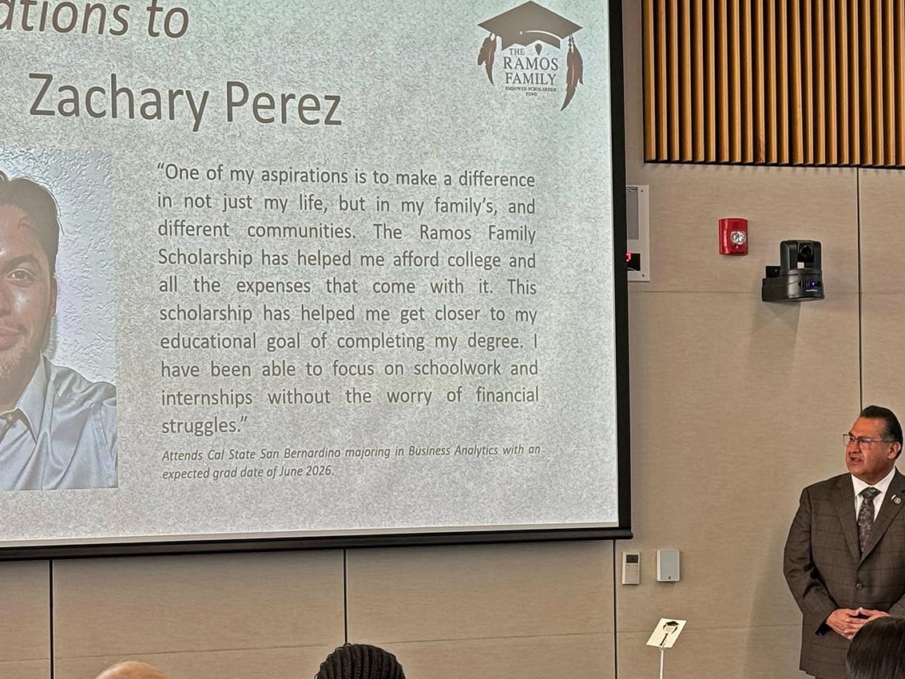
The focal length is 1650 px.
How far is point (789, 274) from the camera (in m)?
6.961
